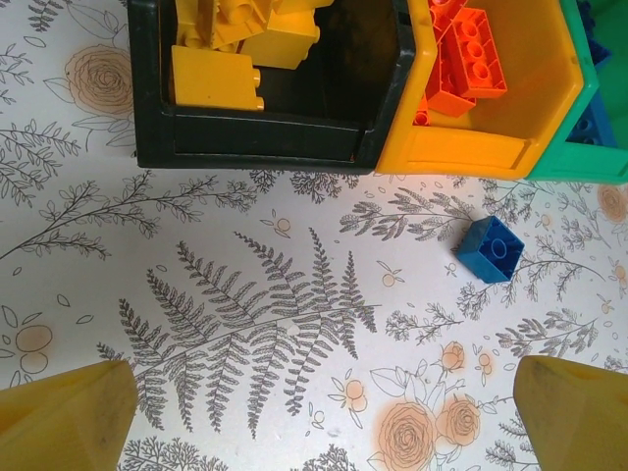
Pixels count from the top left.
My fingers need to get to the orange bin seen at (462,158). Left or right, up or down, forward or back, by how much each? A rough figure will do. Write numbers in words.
three inches right, one inch up, six inches forward
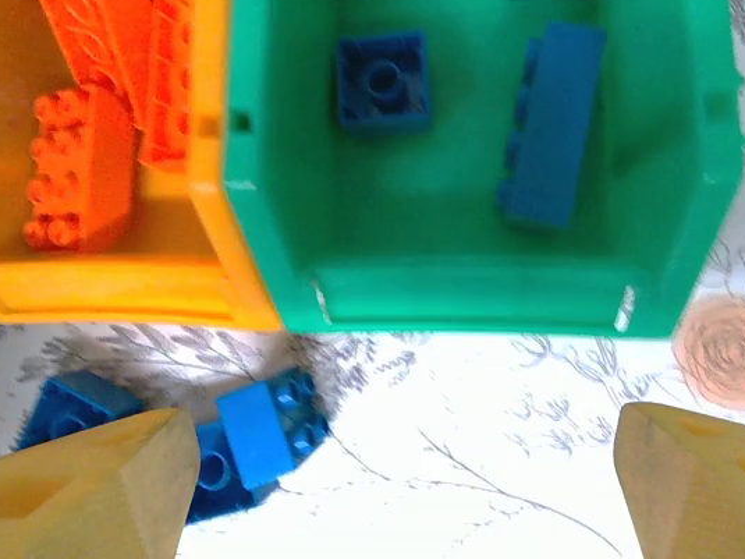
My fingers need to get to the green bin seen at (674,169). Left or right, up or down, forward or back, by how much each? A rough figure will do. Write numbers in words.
three inches right, one inch up, two inches forward
